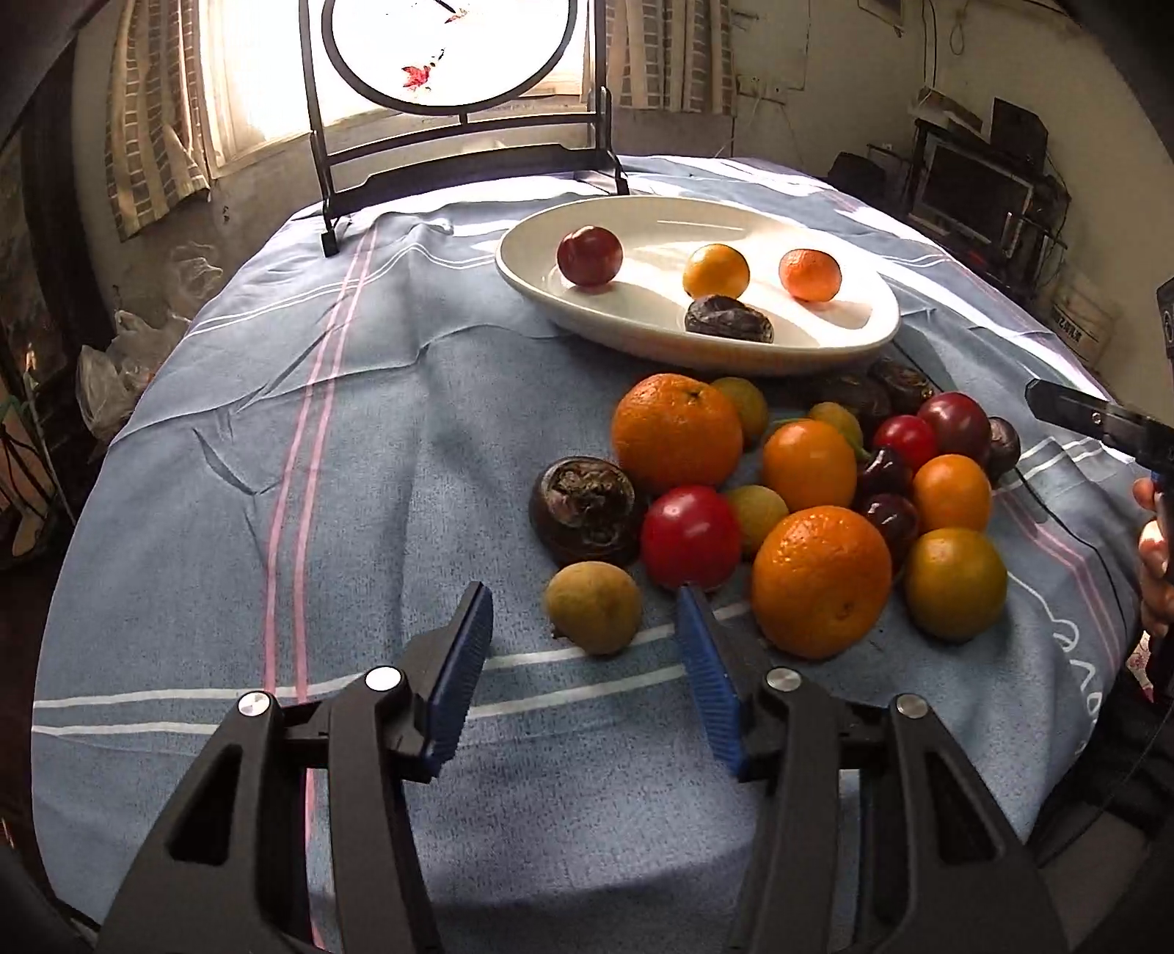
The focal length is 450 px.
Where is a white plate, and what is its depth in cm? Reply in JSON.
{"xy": [866, 344], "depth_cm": 17.2}
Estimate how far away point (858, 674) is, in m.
0.109
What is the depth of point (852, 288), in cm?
25.1
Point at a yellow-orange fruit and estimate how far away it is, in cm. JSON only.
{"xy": [715, 271], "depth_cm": 22.3}
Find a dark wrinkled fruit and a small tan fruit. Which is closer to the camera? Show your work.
Dark wrinkled fruit: pixel (728, 321), depth ~ 18.7 cm
Small tan fruit: pixel (594, 607), depth ~ 11.2 cm
Compare the depths: 11.2 < 18.7
Answer: small tan fruit
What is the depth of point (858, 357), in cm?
17.6
